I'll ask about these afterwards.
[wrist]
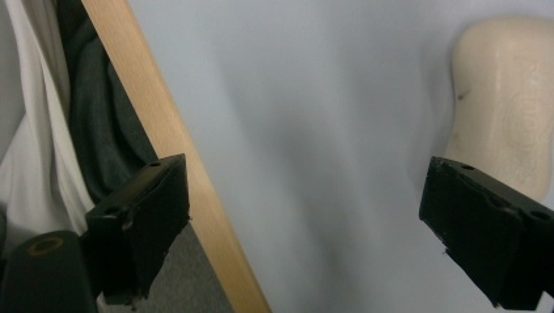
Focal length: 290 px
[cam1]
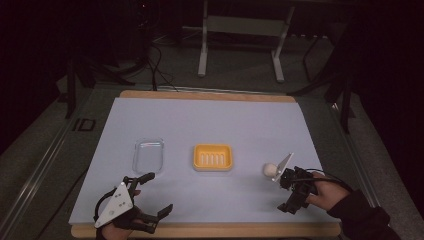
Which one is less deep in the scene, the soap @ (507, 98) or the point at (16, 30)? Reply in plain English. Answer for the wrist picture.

Comparing how far the soap @ (507, 98) and the point at (16, 30) are from the camera, the nearer is the soap @ (507, 98).

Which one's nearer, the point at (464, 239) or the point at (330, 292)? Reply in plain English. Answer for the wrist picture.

Between the point at (464, 239) and the point at (330, 292), the one that comes first in depth is the point at (464, 239).

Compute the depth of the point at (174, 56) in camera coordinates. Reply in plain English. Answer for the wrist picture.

The photo places the point at (174, 56) at a depth of 15.9cm.

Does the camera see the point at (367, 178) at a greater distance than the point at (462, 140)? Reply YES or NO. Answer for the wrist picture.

YES

